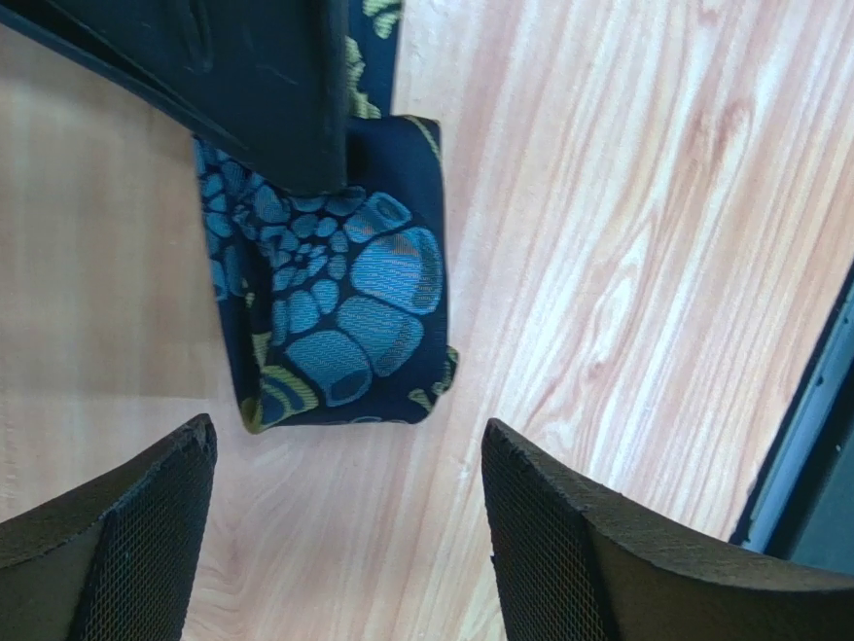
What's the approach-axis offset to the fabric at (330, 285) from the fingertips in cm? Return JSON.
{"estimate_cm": 1.3}
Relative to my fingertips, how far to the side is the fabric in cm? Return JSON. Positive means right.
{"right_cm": -0.3}
